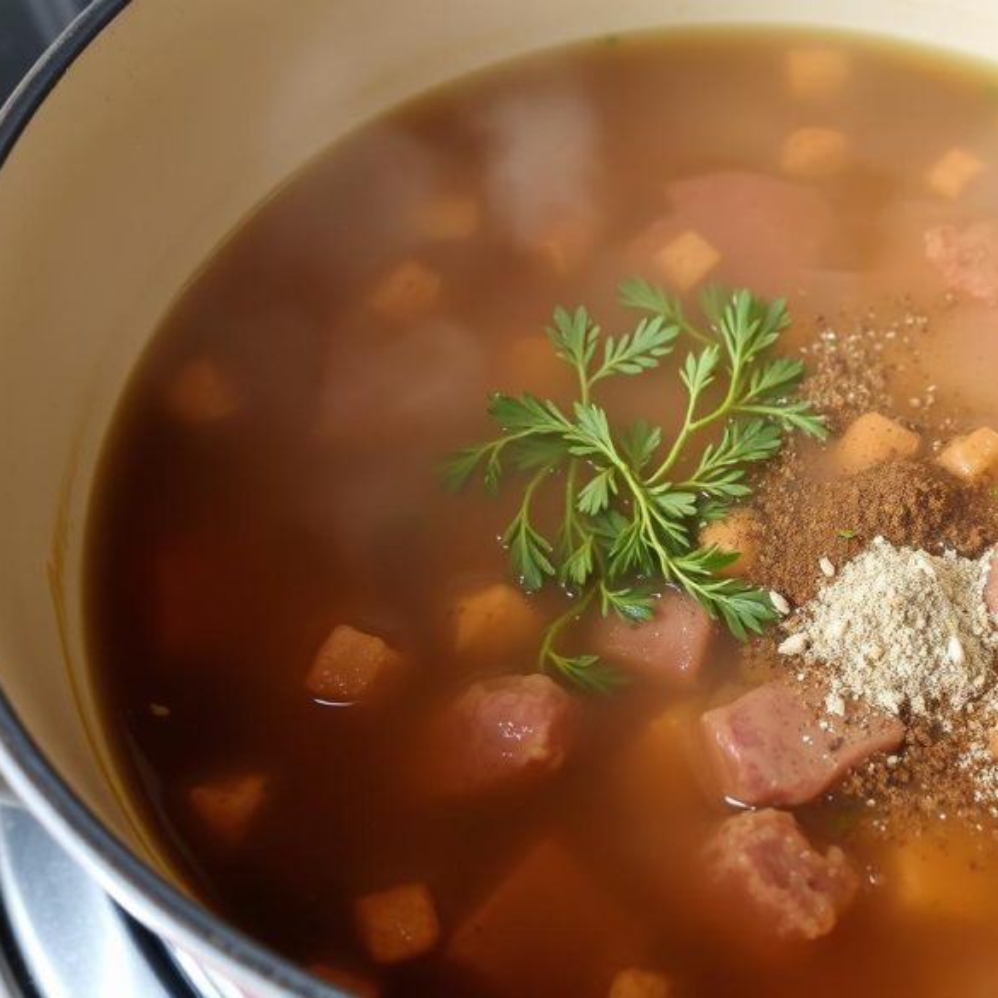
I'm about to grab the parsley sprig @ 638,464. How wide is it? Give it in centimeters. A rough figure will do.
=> The span of the parsley sprig @ 638,464 from edge to edge is 6 cm.
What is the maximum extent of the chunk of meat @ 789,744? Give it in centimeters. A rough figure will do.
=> The longest visible dimension of the chunk of meat @ 789,744 is 3 cm.
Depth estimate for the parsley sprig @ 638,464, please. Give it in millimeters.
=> The camera sees the parsley sprig @ 638,464 at a depth of 385 mm.
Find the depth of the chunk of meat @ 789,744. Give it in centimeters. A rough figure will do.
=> In camera coordinates, the chunk of meat @ 789,744 has a depth of 35 cm.
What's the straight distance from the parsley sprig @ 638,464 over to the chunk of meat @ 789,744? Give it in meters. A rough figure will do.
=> A string stretched from the parsley sprig @ 638,464 to the chunk of meat @ 789,744 would measure 0.06 m.
